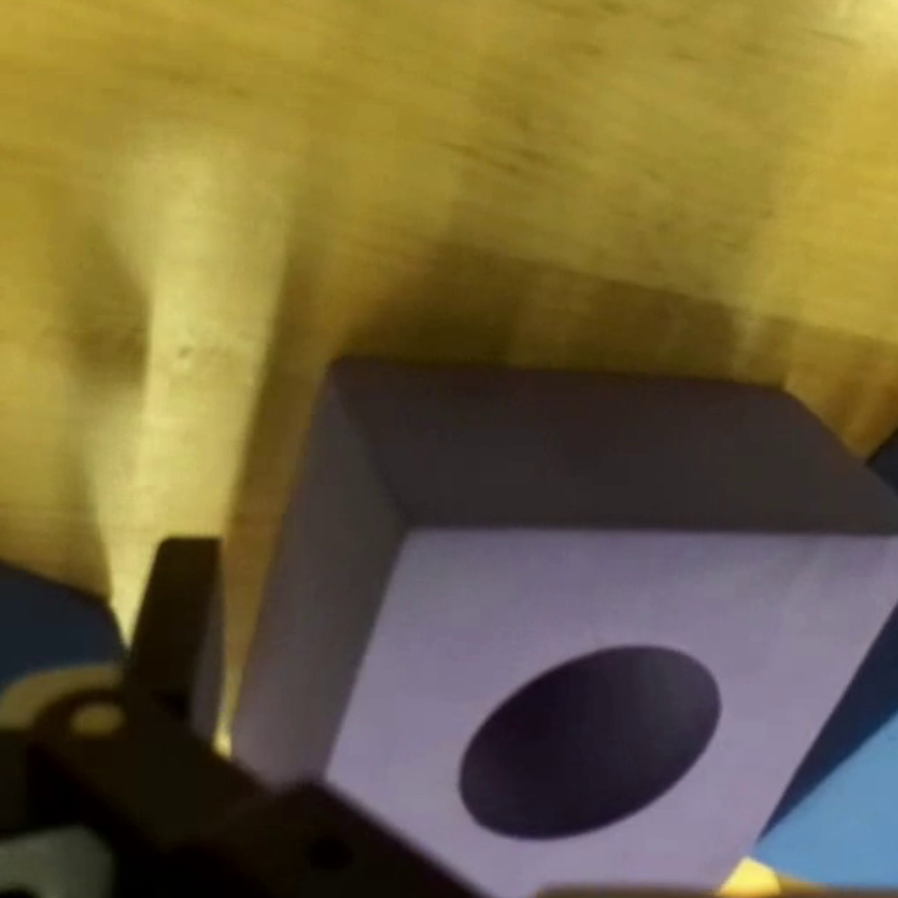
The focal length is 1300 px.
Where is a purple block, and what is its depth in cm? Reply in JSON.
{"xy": [624, 601], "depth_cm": 16.1}
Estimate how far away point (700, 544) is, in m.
0.159
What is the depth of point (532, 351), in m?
0.189
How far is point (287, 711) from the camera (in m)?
0.182
